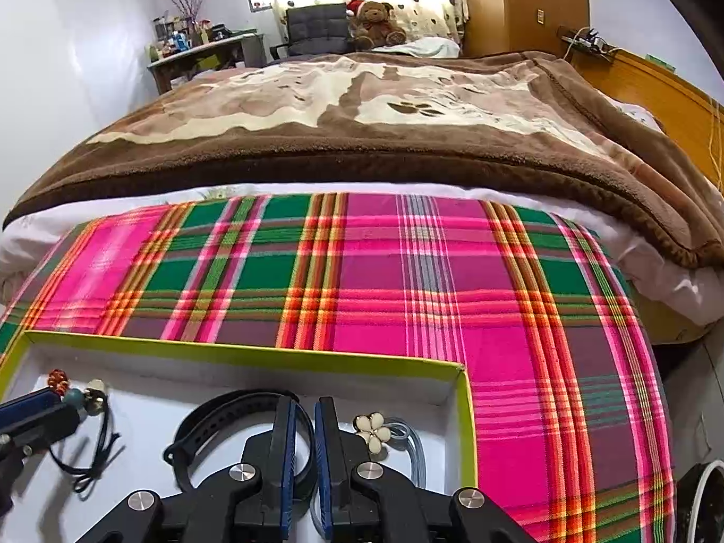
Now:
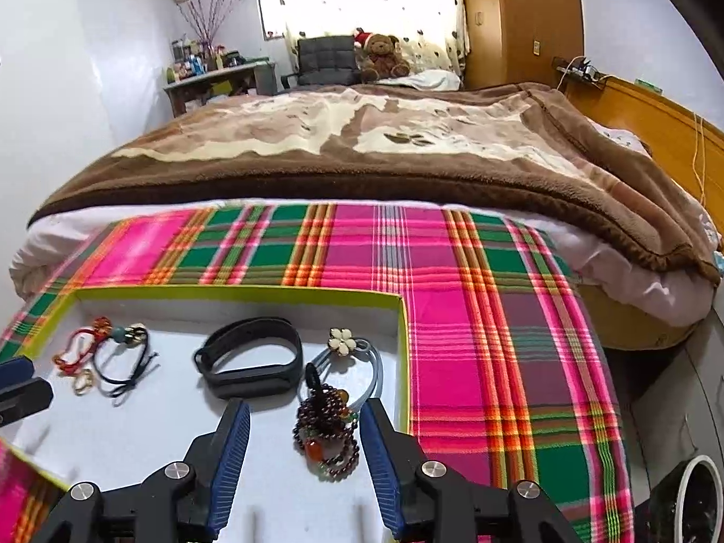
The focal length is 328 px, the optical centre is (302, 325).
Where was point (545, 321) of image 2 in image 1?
[614, 366]
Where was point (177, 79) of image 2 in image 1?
[161, 57]
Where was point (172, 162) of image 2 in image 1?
[152, 145]
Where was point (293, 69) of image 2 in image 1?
[282, 39]
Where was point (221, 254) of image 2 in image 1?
[200, 271]
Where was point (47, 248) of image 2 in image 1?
[20, 253]
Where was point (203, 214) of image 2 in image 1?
[178, 212]
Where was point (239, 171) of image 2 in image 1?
[224, 152]
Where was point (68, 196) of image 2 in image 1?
[40, 193]
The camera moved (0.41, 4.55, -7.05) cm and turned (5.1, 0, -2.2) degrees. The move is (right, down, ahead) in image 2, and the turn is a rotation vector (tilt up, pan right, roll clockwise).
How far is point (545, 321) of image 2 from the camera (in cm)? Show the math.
Match in image 1: (614, 366)
Lens distortion: too large to triangulate
Depth by eye: about 19.3 cm
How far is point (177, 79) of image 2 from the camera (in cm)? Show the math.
Match in image 1: (161, 57)
Lens distortion: too large to triangulate
Depth by eye: about 178.1 cm
